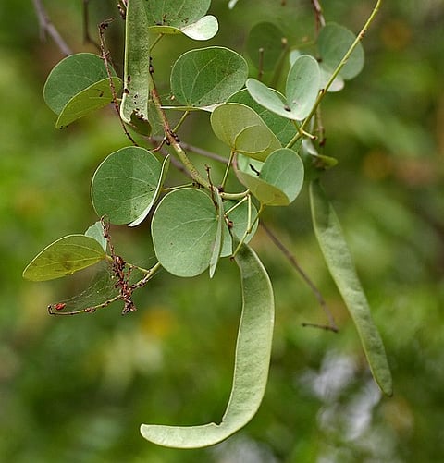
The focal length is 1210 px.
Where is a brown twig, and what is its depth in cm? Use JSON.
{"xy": [305, 279], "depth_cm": 70.1}
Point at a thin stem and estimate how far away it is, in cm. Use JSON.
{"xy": [110, 76], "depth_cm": 50.7}
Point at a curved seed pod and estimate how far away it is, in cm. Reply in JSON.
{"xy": [349, 284], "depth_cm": 57.4}
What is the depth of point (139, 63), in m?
0.47
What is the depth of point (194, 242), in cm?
48.4
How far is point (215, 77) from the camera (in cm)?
51.7
